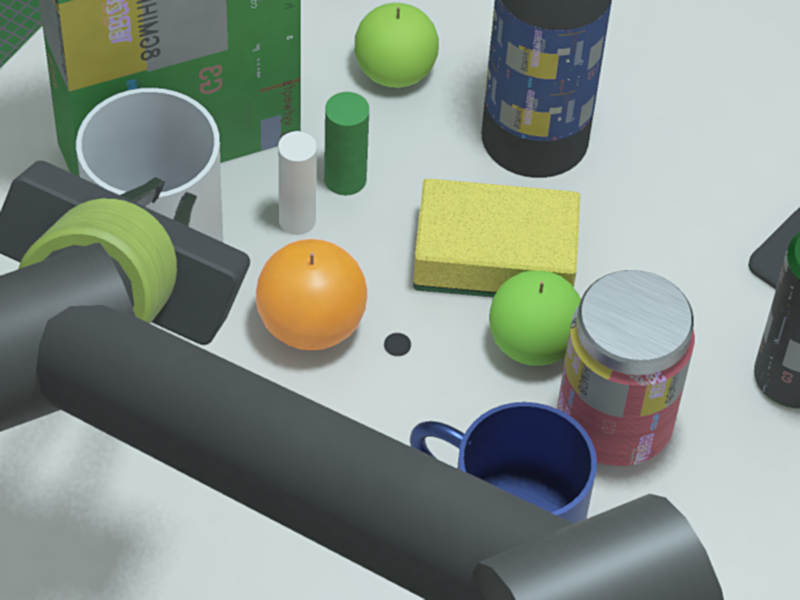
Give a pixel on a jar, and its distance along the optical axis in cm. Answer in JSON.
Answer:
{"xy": [628, 364], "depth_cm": 136.5}

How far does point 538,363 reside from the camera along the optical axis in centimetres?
147.9

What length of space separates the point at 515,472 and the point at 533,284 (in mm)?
121

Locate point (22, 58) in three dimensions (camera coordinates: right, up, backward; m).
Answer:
(-0.268, 0.172, -1.640)

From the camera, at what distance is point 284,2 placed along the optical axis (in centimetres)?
148.5

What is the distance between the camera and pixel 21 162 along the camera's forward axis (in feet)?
5.198

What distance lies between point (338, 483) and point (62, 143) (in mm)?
687

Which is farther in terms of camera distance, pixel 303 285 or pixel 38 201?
pixel 303 285

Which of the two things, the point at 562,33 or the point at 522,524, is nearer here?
the point at 522,524

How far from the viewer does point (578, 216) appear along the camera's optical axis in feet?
5.015

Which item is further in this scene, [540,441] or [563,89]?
[563,89]

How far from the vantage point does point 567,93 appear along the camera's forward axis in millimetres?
1524

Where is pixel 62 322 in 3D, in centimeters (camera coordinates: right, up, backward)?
(-15.3, -1.0, -104.9)

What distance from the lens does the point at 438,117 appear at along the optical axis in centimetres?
162.2

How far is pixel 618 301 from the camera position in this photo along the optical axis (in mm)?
1388

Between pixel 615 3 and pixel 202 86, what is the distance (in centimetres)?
34.5

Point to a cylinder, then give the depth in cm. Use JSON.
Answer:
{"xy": [346, 143], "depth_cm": 153.2}

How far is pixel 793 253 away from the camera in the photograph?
1394 millimetres

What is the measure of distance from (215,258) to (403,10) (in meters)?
0.439
